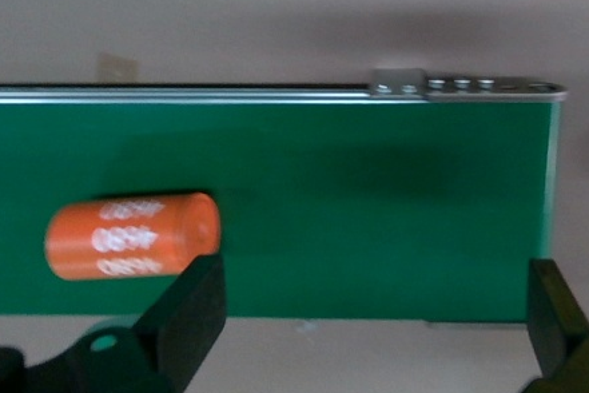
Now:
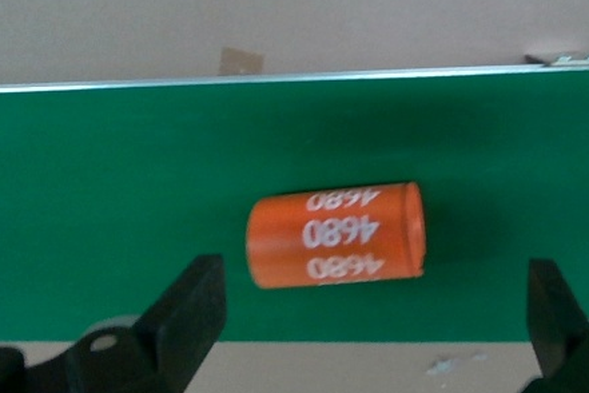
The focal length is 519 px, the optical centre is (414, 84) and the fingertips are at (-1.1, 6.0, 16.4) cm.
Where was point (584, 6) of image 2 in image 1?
[424, 28]
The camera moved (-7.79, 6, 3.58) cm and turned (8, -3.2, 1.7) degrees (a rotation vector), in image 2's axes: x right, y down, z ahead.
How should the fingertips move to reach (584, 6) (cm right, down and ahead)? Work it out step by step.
Same point in image 1: (424, 28)
Lens distortion: small
Without the rotation = (424, 28) rotated by (-8, 3.2, -1.7) degrees = (452, 100)
Shift in x = 452 − 584 = -132 px
Pixels from centre = 452 − 414 = 38 px
Depth = (focal length × move right − pixels from centre × move ahead) ÷ shift = (519 × (-7.79) − 38 × 3.58) ÷ (-132) = (-4043.01 − 136.04) ÷ (-132) = -4179.05 ÷ (-132) = 31.7 cm
Right of the camera = (x − centre x) × depth ÷ focal length = (584 − 414) × 31.7 ÷ 519 = 10.4 cm
Down from the camera = (y − centre y) × depth ÷ focal length = (6 − 84) × 31.7 ÷ 519 = -4.8 cm
From the fingertips = (right, down, depth) − fingertips = (10.4, -4.8, 31.7) − (-1.1, 6.0, 16.4) = (11.5, -10.8, 15.3) cm
Between the fingers? no
